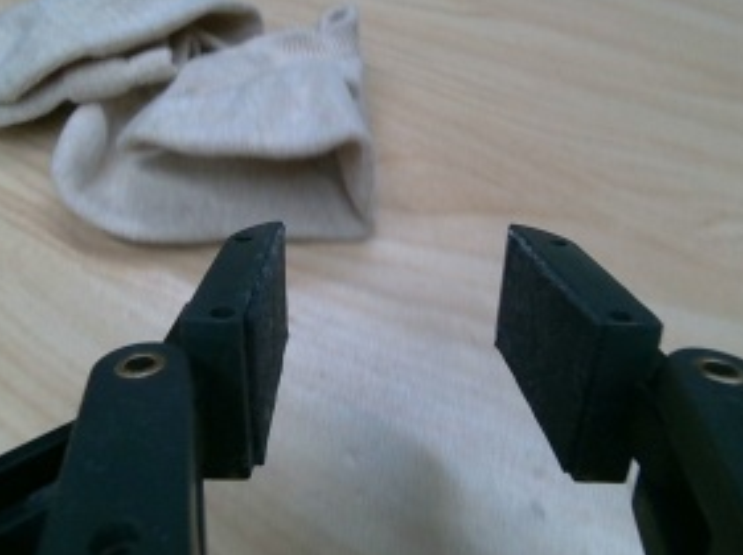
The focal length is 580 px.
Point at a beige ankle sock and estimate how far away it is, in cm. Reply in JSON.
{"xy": [239, 151], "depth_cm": 15.1}
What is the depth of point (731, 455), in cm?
5.5
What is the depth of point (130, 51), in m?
0.175
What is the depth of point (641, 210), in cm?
17.8
